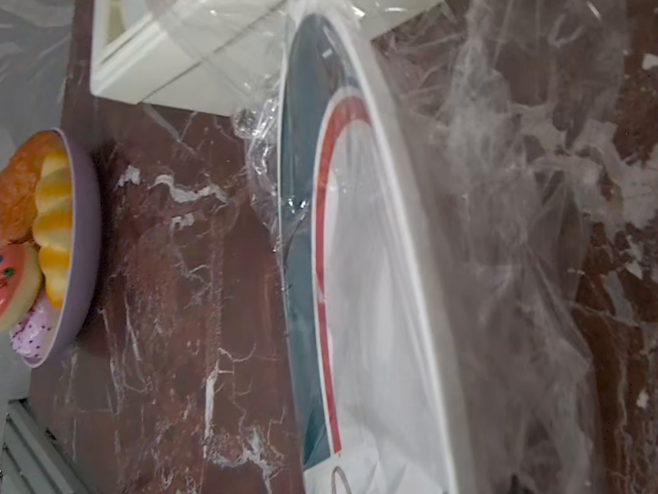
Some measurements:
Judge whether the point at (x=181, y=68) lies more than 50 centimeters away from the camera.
No

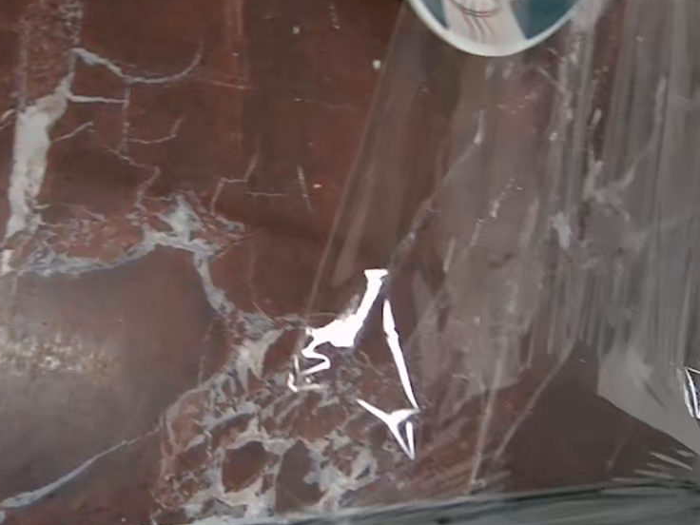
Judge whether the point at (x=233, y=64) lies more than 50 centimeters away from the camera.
No

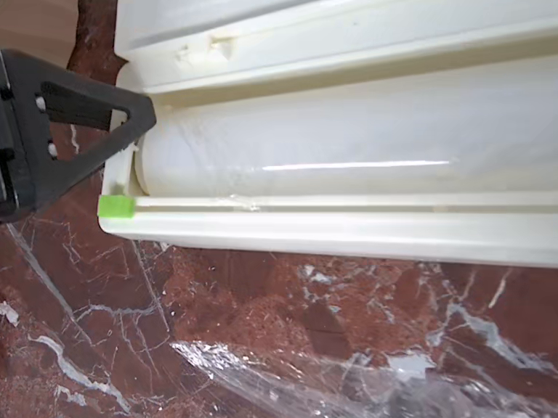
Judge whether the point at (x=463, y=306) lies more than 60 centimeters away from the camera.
No

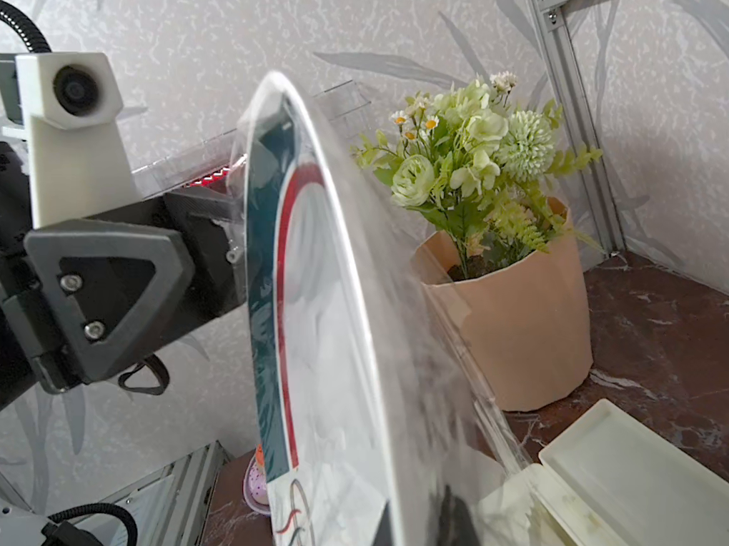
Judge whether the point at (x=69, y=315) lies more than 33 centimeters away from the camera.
No

